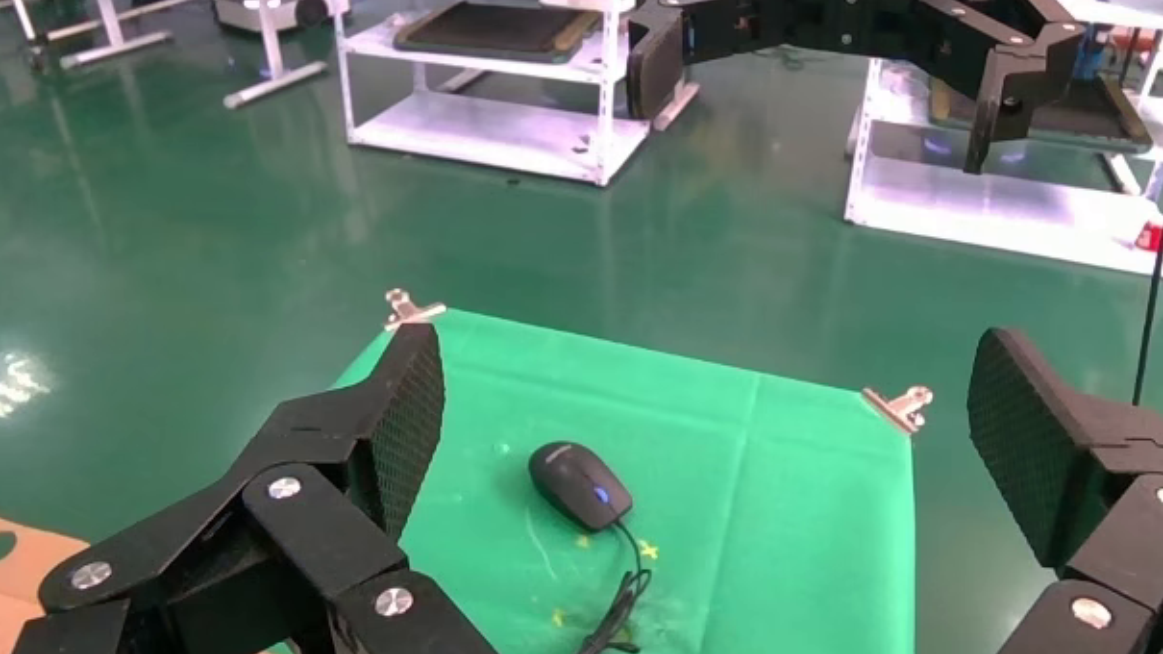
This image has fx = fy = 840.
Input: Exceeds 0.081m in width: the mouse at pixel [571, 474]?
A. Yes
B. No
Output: B.
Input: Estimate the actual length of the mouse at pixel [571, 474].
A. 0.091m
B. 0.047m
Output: A.
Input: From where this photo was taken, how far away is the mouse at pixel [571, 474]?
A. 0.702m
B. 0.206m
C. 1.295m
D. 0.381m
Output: A.
